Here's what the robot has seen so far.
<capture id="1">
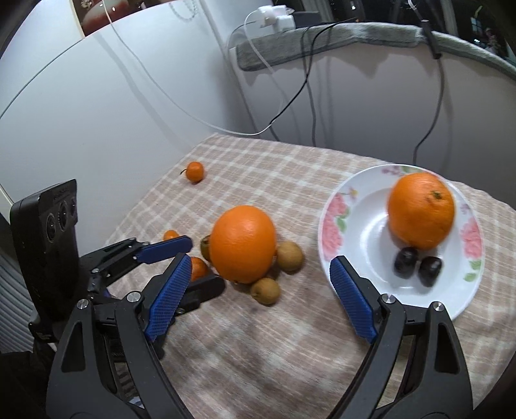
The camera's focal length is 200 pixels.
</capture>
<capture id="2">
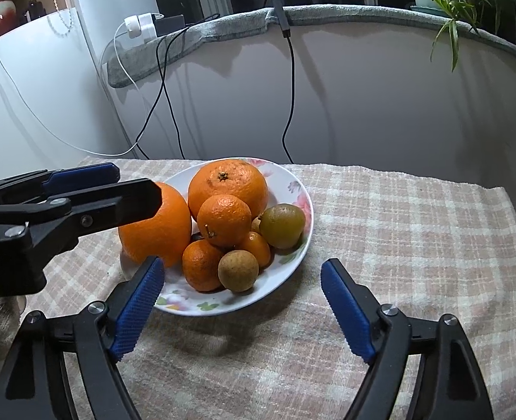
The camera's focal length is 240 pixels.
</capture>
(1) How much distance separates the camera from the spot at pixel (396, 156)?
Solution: roughly 0.383 meters
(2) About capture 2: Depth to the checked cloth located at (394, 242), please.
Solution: roughly 0.190 meters
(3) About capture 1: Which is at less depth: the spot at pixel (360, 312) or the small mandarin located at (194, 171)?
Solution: the spot at pixel (360, 312)
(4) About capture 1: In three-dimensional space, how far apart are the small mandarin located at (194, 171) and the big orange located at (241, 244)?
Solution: roughly 0.220 meters
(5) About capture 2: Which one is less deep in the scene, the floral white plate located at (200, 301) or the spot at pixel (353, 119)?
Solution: the floral white plate located at (200, 301)
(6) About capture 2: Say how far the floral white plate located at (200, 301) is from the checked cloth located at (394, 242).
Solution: roughly 0.171 meters
